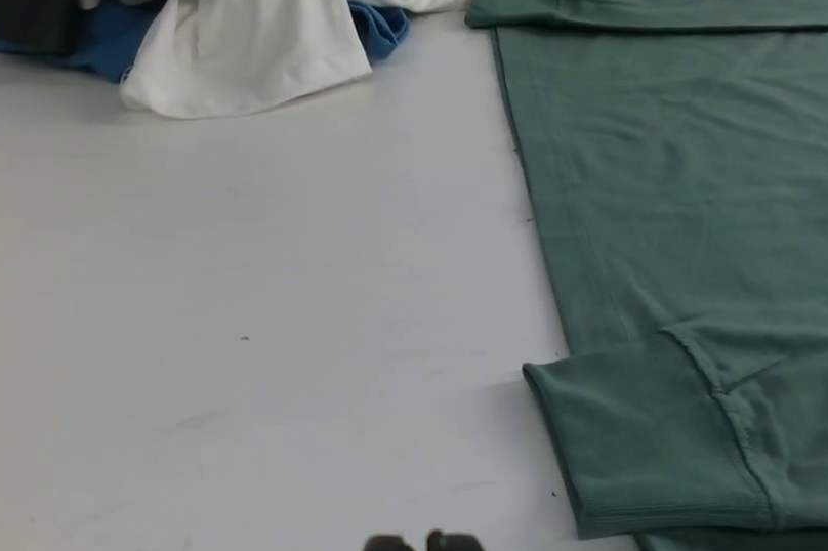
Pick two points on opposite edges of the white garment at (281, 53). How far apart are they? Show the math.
Actual size ≈ 13.0 cm
Endpoints: (137, 53), (364, 53)
Size in the image = 364 - 137 = 227 px
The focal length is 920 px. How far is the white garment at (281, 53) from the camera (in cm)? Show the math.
Depth = focal length × actual size / size in the image = 920 × 13.0 / 227 = 52.7 cm
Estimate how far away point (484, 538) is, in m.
0.28
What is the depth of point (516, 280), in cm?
38.8
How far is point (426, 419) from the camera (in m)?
0.33
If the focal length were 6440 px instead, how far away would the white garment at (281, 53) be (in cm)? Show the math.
Depth = focal length × actual size / size in the image = 6440 × 13.0 / 227 = 368.8 cm
